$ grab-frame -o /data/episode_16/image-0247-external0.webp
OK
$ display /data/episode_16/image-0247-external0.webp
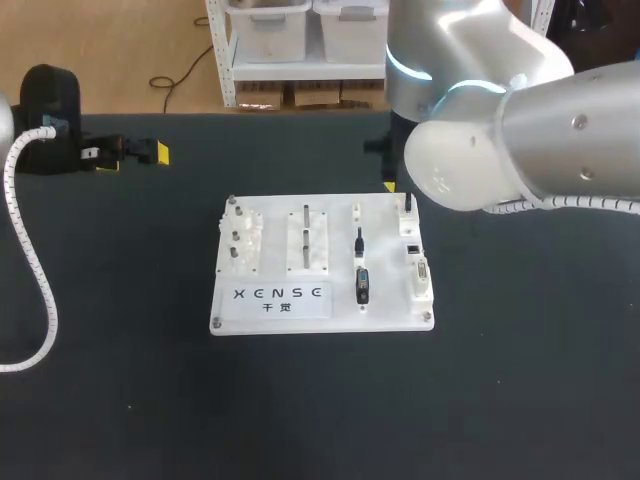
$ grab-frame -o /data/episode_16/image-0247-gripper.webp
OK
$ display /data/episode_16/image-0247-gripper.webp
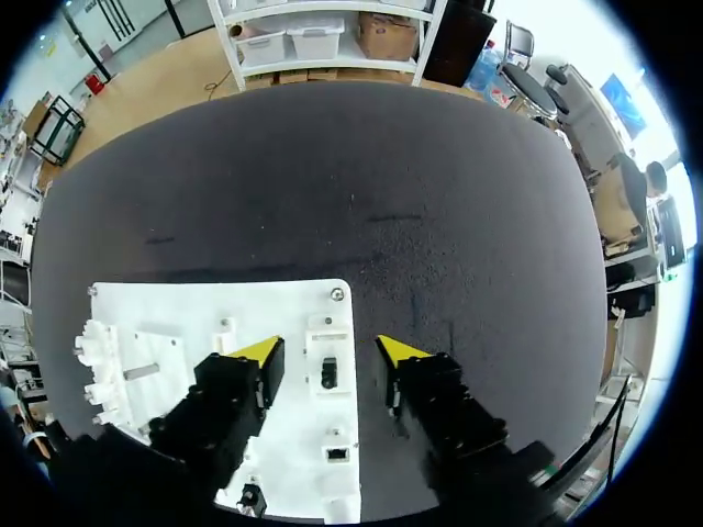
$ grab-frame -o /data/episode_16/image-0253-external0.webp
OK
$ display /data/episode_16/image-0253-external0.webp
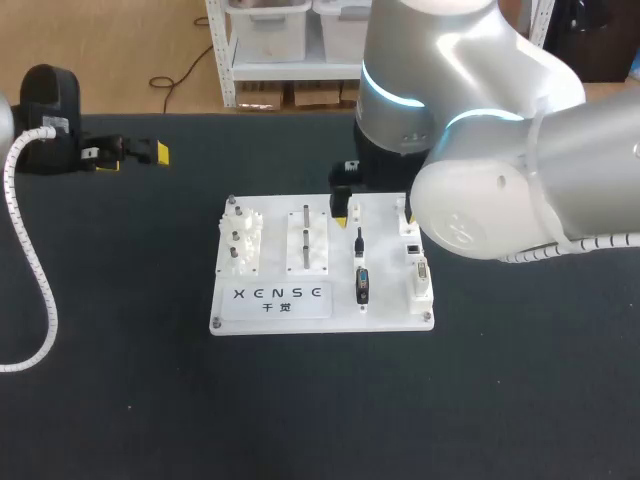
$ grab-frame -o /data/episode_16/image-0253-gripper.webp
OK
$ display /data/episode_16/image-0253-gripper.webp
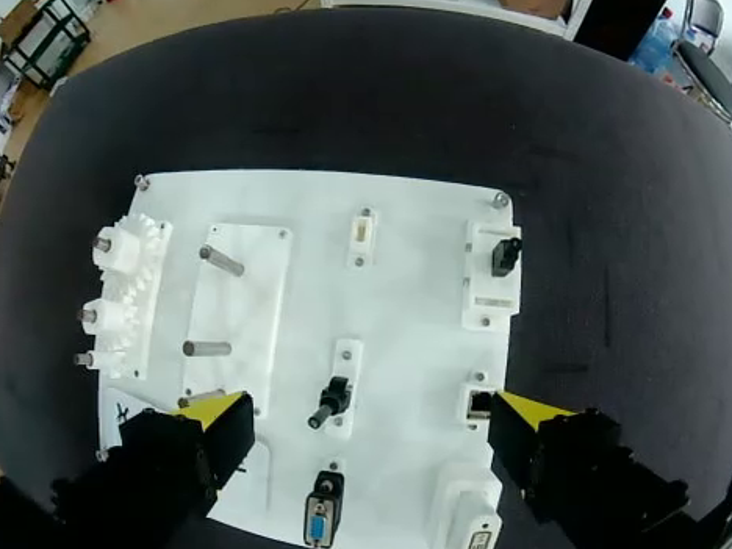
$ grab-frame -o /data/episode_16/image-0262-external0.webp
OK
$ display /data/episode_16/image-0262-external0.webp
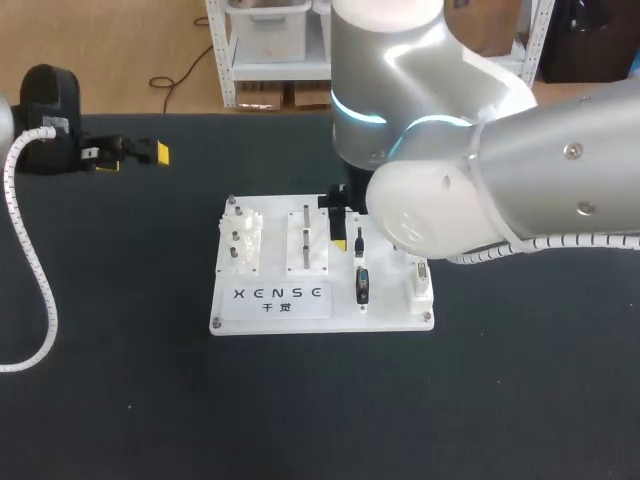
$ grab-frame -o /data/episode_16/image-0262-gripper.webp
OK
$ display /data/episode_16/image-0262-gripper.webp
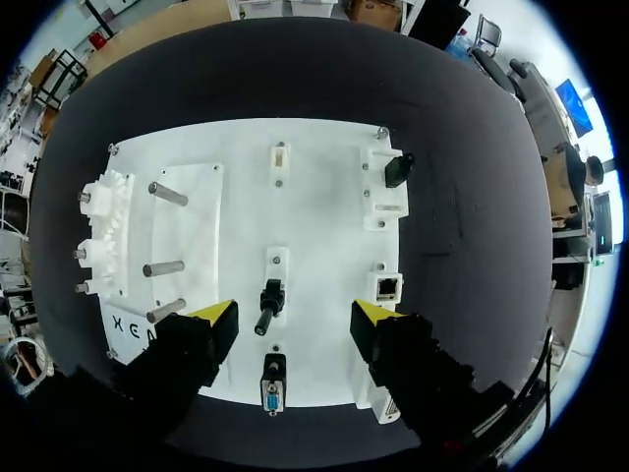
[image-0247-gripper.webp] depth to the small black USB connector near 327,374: 117 millimetres
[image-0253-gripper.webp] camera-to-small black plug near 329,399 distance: 142 millimetres
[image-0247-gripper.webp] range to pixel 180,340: 148 millimetres
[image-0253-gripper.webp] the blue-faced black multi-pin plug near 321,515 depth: 129 millimetres
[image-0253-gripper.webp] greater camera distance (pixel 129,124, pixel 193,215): pixel 129,124
